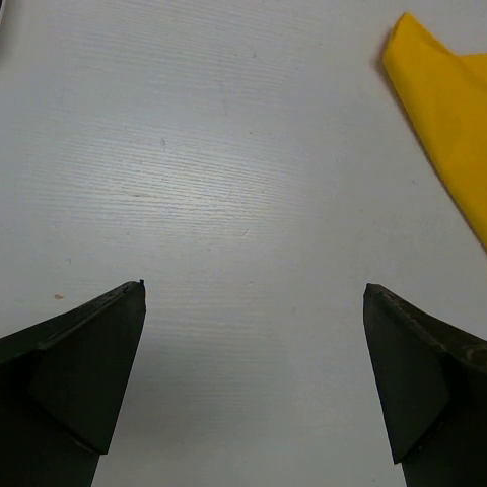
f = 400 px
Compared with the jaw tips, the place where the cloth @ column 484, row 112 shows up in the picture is higher.
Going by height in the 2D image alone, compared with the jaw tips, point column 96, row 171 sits higher.
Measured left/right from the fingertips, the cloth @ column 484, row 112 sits 250 mm right.
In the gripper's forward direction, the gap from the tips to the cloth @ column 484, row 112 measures 322 mm.
